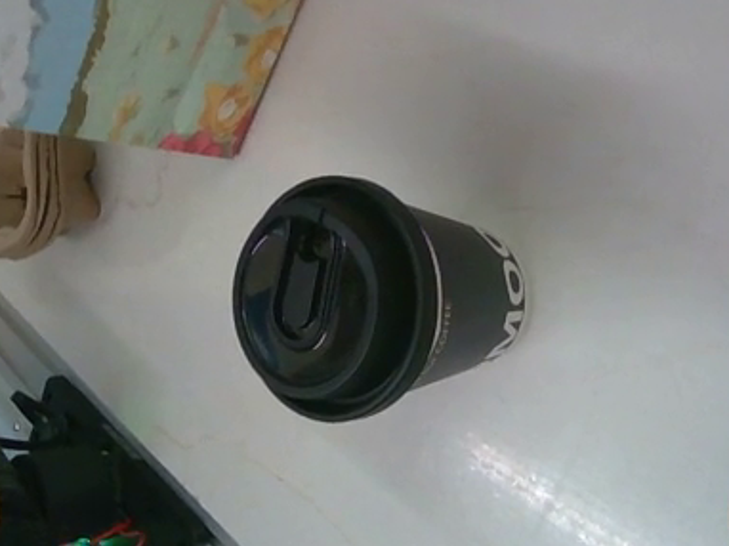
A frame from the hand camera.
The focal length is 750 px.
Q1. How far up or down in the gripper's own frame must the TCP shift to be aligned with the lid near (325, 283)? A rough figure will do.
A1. Move the gripper 62 millimeters down.

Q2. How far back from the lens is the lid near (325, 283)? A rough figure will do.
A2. Roughly 255 millimeters from the viewpoint.

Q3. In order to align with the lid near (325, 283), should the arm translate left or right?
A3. From what I can see, left.

